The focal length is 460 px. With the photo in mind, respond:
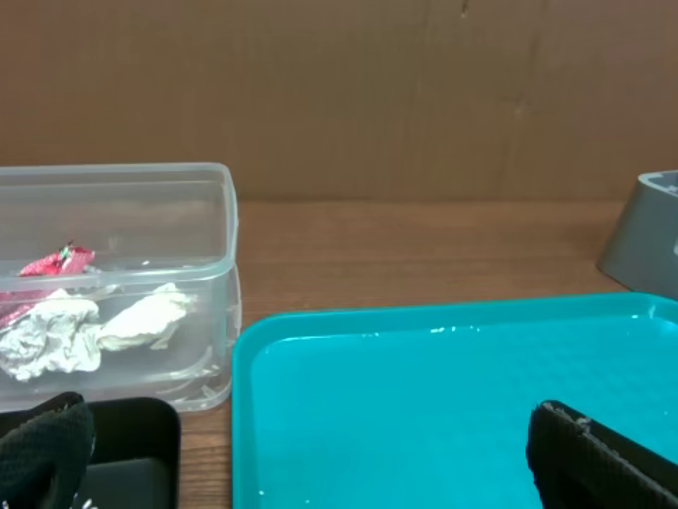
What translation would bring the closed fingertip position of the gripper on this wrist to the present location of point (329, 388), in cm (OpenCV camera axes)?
(0.0, 6.1, 23.2)

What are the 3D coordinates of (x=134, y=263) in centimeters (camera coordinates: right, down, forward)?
(-19.9, 0.9, 43.5)

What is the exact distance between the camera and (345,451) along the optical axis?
11.08 inches

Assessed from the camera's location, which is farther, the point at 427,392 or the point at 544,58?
the point at 544,58

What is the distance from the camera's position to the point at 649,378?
364 millimetres

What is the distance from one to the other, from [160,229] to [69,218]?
80 millimetres

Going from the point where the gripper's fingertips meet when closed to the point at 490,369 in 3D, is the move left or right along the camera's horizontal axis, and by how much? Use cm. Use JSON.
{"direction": "right", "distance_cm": 12.2}

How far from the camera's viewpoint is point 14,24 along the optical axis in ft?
1.543

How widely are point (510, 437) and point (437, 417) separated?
0.047m

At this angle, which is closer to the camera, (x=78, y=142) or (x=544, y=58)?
(x=78, y=142)

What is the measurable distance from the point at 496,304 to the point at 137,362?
0.983ft

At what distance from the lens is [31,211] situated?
1.289ft

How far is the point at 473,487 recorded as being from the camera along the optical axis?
0.880ft

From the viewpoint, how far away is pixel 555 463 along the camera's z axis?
0.088 m

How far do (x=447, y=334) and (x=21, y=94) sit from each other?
533 millimetres

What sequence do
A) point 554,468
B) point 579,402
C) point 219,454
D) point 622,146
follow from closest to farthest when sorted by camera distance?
point 554,468
point 219,454
point 579,402
point 622,146

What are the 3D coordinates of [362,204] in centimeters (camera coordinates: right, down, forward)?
(3.1, -6.8, 62.7)

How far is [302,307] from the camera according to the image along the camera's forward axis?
16.35 inches

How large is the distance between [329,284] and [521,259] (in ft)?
0.752

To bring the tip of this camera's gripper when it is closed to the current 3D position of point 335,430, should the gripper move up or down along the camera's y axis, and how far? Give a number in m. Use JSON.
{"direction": "down", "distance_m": 0.079}

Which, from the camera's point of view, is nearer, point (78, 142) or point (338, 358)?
point (338, 358)

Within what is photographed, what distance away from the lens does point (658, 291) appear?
462 mm

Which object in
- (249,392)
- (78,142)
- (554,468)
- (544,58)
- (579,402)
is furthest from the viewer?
(544,58)

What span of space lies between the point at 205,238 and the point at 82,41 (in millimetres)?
271

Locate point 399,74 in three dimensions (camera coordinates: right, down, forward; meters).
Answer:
(0.072, -0.219, 0.562)

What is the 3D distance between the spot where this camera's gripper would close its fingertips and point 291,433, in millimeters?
212

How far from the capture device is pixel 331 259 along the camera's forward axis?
49.4 centimetres
